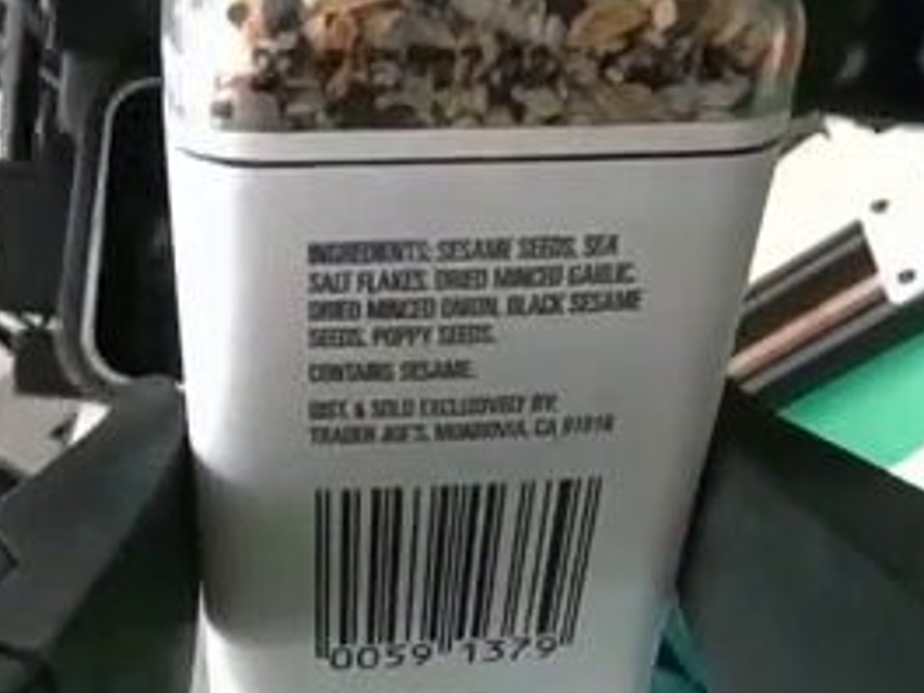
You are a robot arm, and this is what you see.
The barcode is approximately 0.021 metres in width.
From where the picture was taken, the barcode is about 0.090 metres away.
